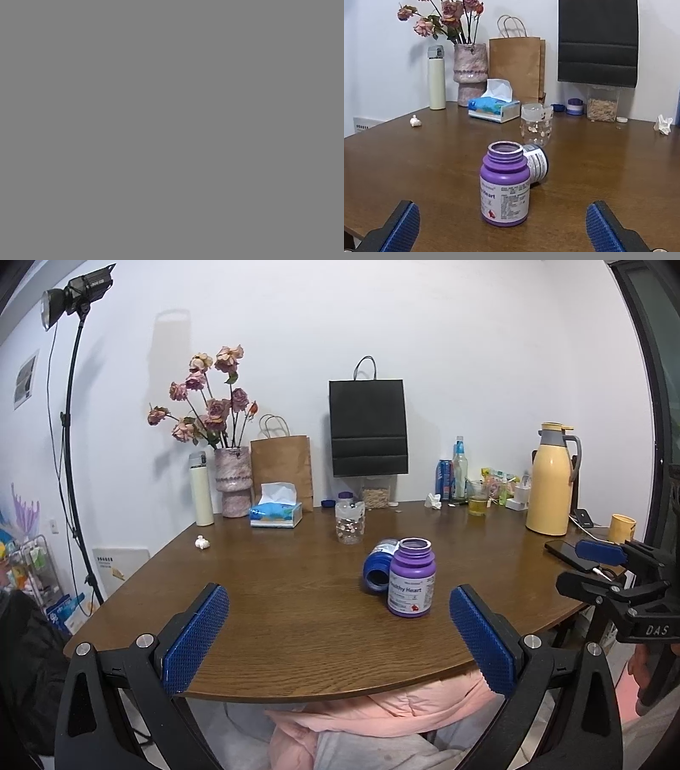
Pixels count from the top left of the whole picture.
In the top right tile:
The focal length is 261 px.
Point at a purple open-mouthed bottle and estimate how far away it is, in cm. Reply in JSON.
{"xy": [505, 189], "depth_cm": 29.9}
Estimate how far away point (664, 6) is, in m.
0.69
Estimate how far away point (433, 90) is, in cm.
91.8
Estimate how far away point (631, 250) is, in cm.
7.6
